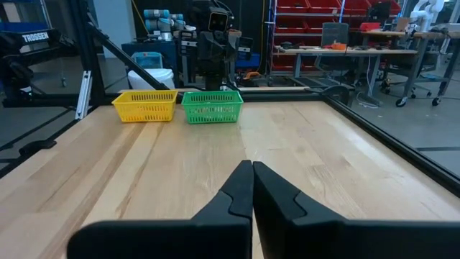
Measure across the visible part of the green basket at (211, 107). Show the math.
Real size ≈ 13.6 cm
Edge pixels: (184, 108), (240, 105)
Size in the image = √((240 - 184)² + (108 - 105)²) = 56 px
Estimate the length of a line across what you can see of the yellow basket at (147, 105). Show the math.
Real size ≈ 14.2 cm
Edge pixels: (115, 106), (175, 105)
Size in the image = √((175 - 115)² + (106 - 105)²) = 60 px
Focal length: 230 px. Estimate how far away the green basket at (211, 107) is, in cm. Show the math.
Distance from the camera = focal length × real size / size in the image = 230 × 13.6 / 56 = 55.9 cm
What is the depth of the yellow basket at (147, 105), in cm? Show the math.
Distance from the camera = focal length × real size / size in the image = 230 × 14.2 / 60 = 54.4 cm
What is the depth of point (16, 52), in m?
0.659
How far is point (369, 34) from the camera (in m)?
3.252
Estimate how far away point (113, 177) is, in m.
0.390
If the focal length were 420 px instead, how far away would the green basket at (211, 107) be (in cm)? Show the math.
Distance from the camera = focal length × real size / size in the image = 420 × 13.6 / 56 = 102.0 cm
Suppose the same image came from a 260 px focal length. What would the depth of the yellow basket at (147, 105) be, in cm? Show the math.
Distance from the camera = focal length × real size / size in the image = 260 × 14.2 / 60 = 61.5 cm
